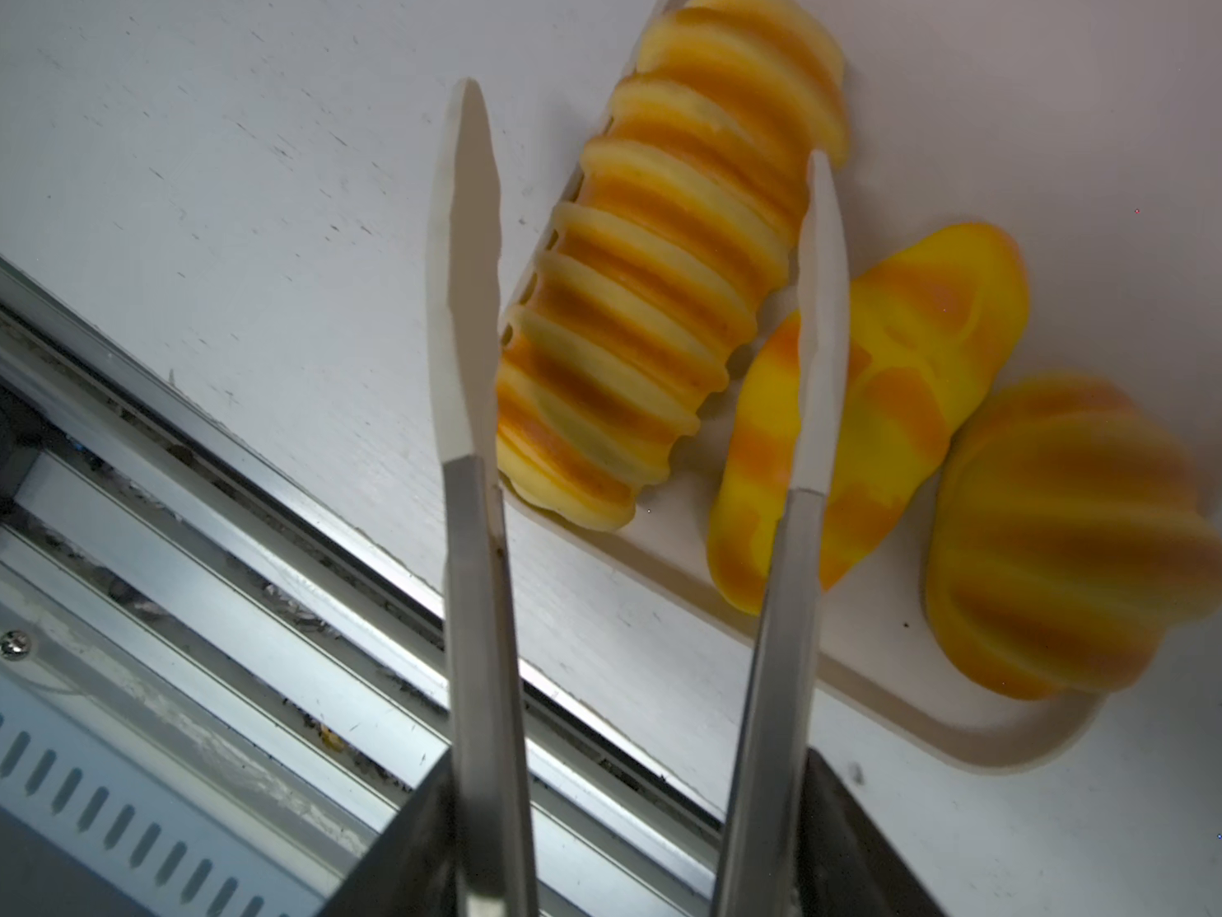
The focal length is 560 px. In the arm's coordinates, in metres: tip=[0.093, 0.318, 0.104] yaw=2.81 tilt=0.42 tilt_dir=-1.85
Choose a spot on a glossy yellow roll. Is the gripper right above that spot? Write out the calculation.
Glossy yellow roll: pixel (657, 273)
Spot straight below the gripper: (630, 605)
Offset right in the picture: about 0.007 m
Offset up in the picture: about 0.093 m
Picture right, in the arm's axes = (cos(yaw), sin(yaw)) = (cos(2.81), sin(2.81)) = (-0.946, 0.326)
Picture up, in the arm's axes = (-sin(yaw), cos(yaw)) = (-0.326, -0.946)
Move = offset right * picture right + offset up * picture up = 0.007 * (-0.946, 0.326) + 0.093 * (-0.326, -0.946) = (-0.037, -0.086) m
Target = tip + move = (0.093, 0.318) + (-0.037, -0.086) = (0.056, 0.232) m
Length of the move = sqrt((-0.037)^2 + (-0.086)^2) = 0.094 m
Lined up (within 0.02 m)? 0.094 >= 0.02, so no
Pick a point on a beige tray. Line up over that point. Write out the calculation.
Beige tray: pixel (1168, 119)
Spot straight below the gripper: (630, 605)
Offset right in the picture: about 0.172 m
Offset up in the picture: about 0.150 m
Picture right, in the arm's axes = (cos(yaw), sin(yaw)) = (cos(2.81), sin(2.81)) = (-0.946, 0.326)
Picture up, in the arm's axes = (-sin(yaw), cos(yaw)) = (-0.326, -0.946)
Move = offset right * picture right + offset up * picture up = 0.172 * (-0.946, 0.326) + 0.150 * (-0.326, -0.946) = (-0.212, -0.086) m
Target = tip + move = (0.093, 0.318) + (-0.212, -0.086) = (-0.119, 0.232) m
Length of the move = sqrt((-0.212)^2 + (-0.086)^2) = 0.229 m
Already lined up (within 0.02 m)? 0.229 >= 0.02, so no
